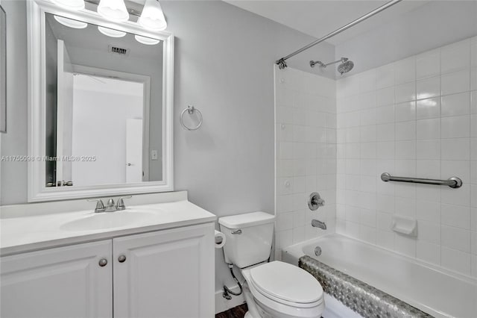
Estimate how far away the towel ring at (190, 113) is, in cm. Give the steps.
Edges: (191, 105), (191, 130)
Physical span ≈ 18.1 cm
Span in the image = 130 - 105 = 25 px
Focal length ≈ 230 px
Depth = focal length · physical span / span in the image = 230 · 18.1 / 25 = 166.5 cm
